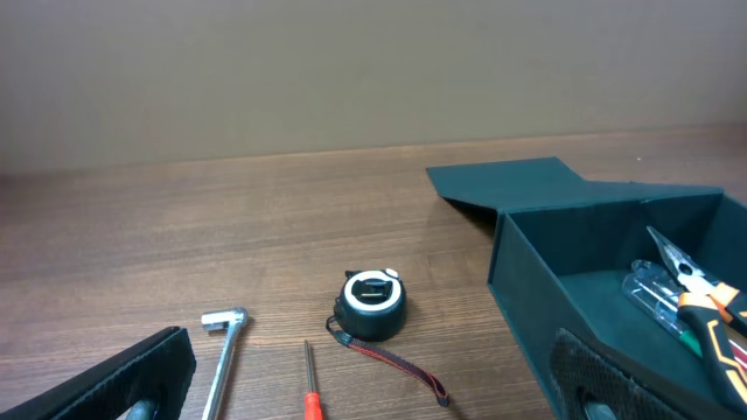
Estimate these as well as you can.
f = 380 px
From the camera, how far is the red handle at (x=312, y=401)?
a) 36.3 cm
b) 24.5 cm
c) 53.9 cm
b) 24.5 cm
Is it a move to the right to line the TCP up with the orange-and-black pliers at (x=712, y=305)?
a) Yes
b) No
a) Yes
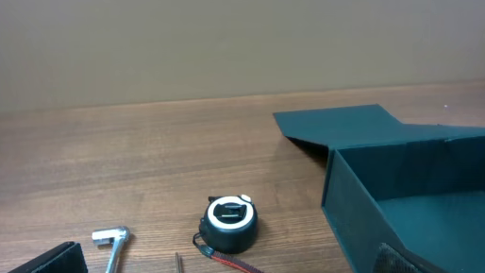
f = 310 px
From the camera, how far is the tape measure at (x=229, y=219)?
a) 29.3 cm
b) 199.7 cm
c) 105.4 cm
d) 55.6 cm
a) 29.3 cm
